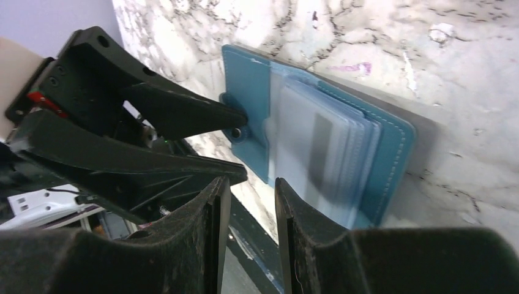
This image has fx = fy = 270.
the card holder at (317, 139) left/right from fingers:
36 millimetres right
the card holder at (317, 139) depth value:
144 millimetres
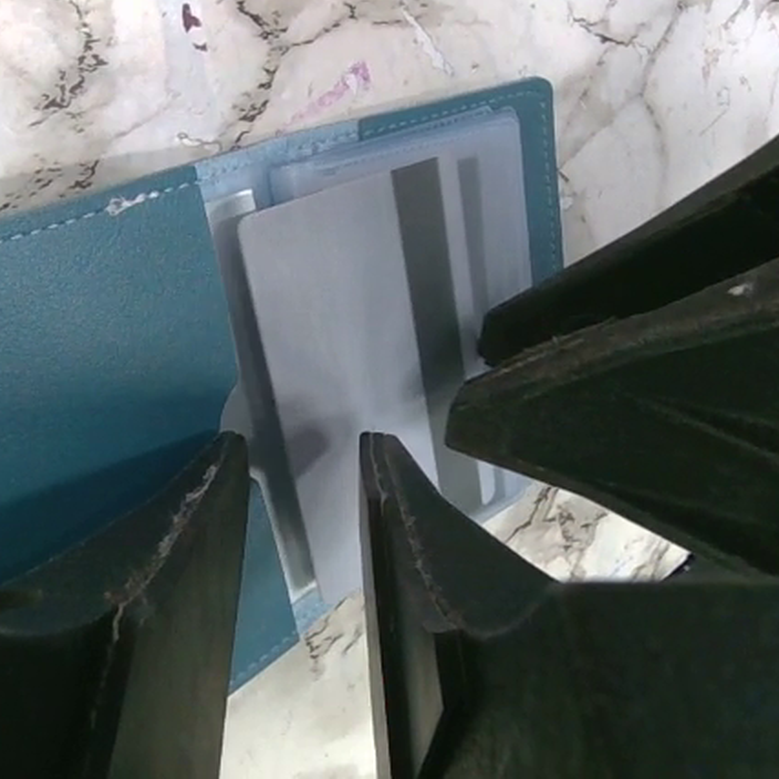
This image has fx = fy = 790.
the card holder at (39, 321) left/right from fingers:
40 millimetres left
the card holder at (39, 321) depth value:
121 millimetres
